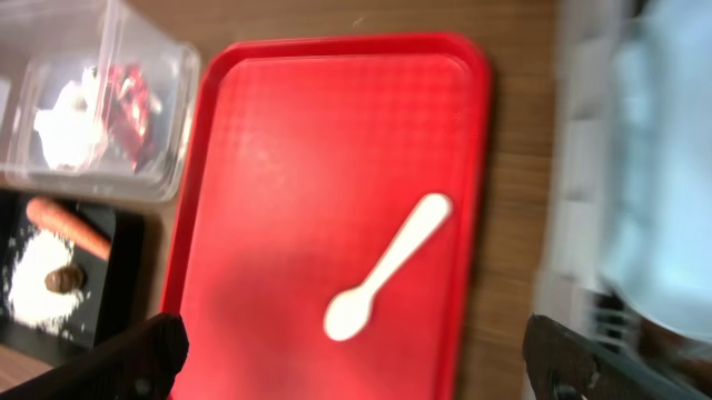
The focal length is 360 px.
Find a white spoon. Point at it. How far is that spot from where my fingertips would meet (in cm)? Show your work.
Where the fingertips would meet: pixel (351, 331), depth ≈ 9.5 cm
White spoon: pixel (347, 316), depth ≈ 31.8 cm
Ahead = object depth - fingertip depth = 31.8 - 9.5 = 22.3 cm
Right of the fingertips ≈ -0.4 cm
Down from the fingertips ≈ 6.8 cm
Straight-line distance = √(ahead² + right² + down²) = √(22.3² + (-0.4)² + 6.8²) = 23.3 cm
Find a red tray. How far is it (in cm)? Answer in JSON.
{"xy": [339, 131], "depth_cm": 34.8}
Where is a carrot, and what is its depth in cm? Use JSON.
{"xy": [48, 216], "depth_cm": 43.1}
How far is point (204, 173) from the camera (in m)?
0.398
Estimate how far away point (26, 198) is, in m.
0.498
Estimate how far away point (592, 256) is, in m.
0.181
